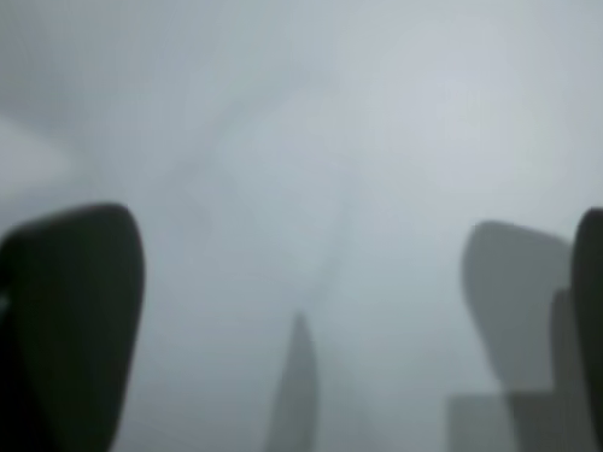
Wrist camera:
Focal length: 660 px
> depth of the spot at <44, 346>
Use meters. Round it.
0.08
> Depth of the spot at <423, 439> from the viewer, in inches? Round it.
8
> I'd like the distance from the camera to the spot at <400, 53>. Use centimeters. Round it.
20
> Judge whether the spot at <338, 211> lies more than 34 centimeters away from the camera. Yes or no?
no
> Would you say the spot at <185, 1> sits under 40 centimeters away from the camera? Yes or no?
yes
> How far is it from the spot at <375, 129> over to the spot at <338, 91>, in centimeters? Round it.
2
